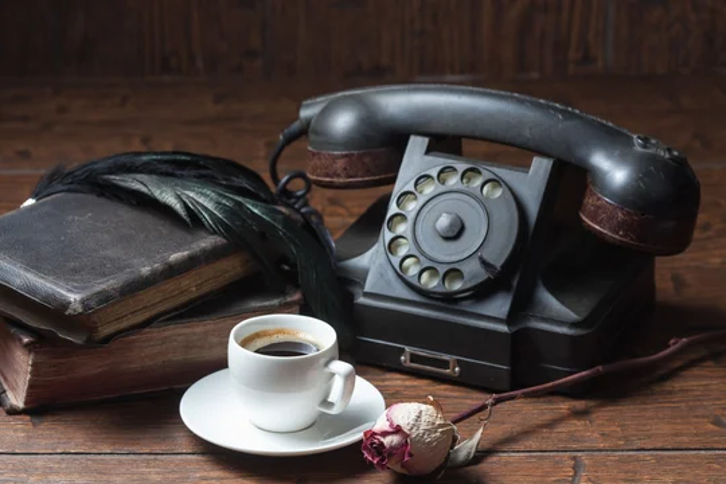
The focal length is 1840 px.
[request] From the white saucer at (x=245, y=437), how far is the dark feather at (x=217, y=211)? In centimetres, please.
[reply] 16.0 centimeters
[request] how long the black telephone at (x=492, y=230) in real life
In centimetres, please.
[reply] 25.2 centimeters
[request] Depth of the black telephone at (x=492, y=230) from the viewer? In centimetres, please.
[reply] 109.4 centimeters
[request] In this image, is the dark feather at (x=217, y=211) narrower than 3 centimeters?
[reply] no
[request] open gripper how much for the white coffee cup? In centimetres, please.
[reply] 6.7 centimeters
